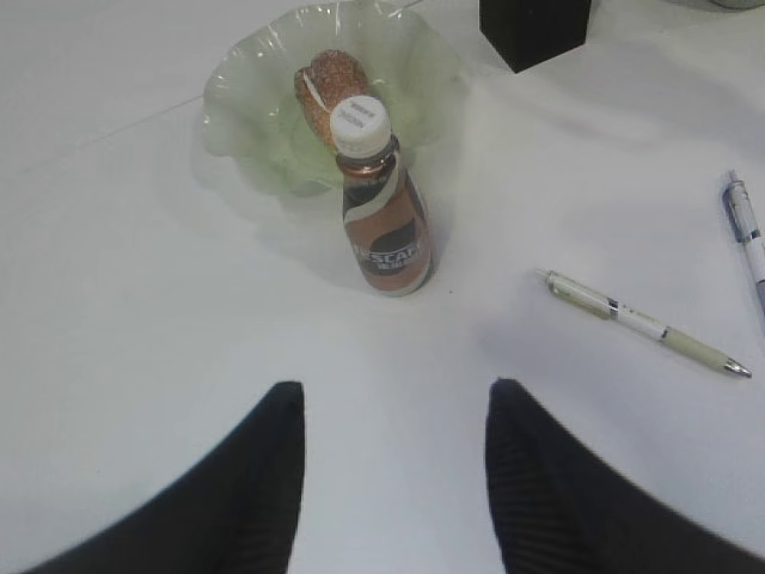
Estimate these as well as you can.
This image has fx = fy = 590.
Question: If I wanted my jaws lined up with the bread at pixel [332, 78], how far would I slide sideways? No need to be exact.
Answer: Left: 2 in.

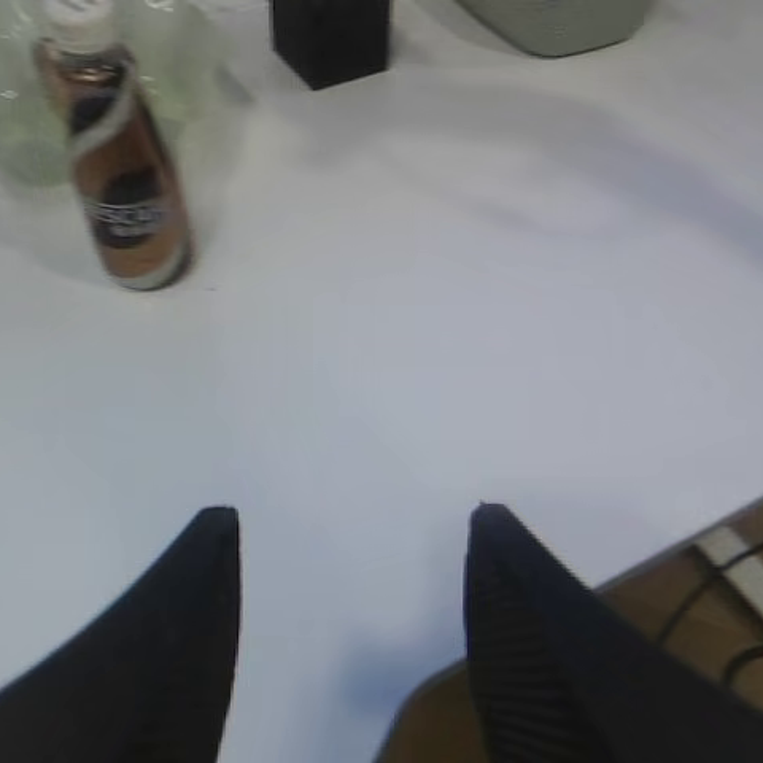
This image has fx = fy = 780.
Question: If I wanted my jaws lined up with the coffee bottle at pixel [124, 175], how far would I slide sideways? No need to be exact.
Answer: Left: 5 in.

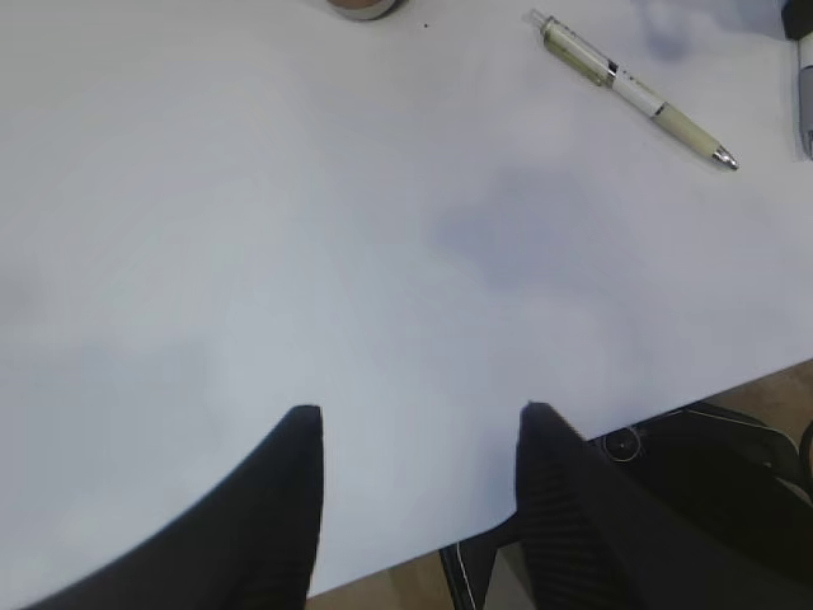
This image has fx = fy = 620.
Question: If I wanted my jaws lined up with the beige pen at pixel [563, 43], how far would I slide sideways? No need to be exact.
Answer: Right: 3 in.

